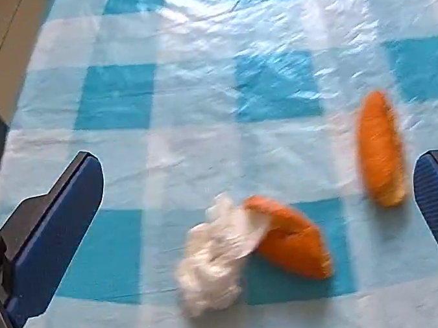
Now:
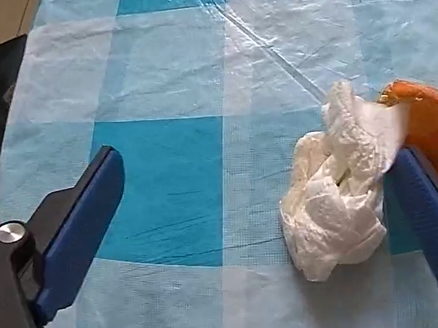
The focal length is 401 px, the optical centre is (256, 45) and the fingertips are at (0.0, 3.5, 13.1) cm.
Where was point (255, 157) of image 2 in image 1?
[163, 237]
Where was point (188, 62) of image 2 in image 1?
[122, 170]
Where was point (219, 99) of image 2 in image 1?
[141, 198]
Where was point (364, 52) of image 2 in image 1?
[242, 171]
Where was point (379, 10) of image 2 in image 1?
[257, 139]
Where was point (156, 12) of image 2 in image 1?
[102, 130]
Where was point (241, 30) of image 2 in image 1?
[159, 150]
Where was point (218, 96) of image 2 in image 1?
[140, 196]
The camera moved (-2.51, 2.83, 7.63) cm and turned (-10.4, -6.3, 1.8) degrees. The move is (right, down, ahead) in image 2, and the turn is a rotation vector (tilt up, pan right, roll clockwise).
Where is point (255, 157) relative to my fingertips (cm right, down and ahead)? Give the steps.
Match in image 1: (163, 237)
Lens distortion: too large to triangulate
Depth ≈ 14.0 cm
Right of the camera = (x − centre x) × depth ÷ focal length = (255 − 256) × 14.0 ÷ 401 = 0.0 cm
Down from the camera = (y − centre y) × depth ÷ focal length = (157 − 45) × 14.0 ÷ 401 = 3.9 cm
From the fingertips = (right, down, depth) − fingertips = (0.0, 3.9, 14.0) − (0.0, 3.5, 13.1) = (0.0, 0.4, 0.9) cm
Would closing now pinch that exact spot? maybe
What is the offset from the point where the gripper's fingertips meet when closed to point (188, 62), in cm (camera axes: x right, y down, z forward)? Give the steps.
Match in image 1: (122, 170)
Lens distortion: too large to triangulate
Depth ≈ 16.7 cm
Right of the camera = (x − centre x) × depth ÷ focal length = (188 − 256) × 16.7 ÷ 401 = -2.8 cm
Down from the camera = (y − centre y) × depth ÷ focal length = (62 − 45) × 16.7 ÷ 401 = 0.7 cm
From the fingertips = (right, down, depth) − fingertips = (-2.8, 0.7, 16.7) − (0.0, 3.5, 13.1) = (-2.8, -2.8, 3.6) cm
Would closing now pinch that exact spot? no
